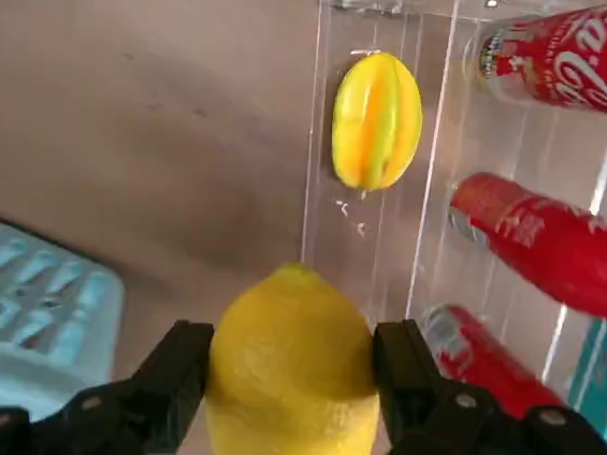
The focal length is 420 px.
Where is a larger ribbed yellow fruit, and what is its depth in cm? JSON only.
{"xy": [376, 120], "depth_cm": 29.9}
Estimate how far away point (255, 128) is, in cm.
33.7
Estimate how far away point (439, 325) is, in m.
0.323
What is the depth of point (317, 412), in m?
0.117
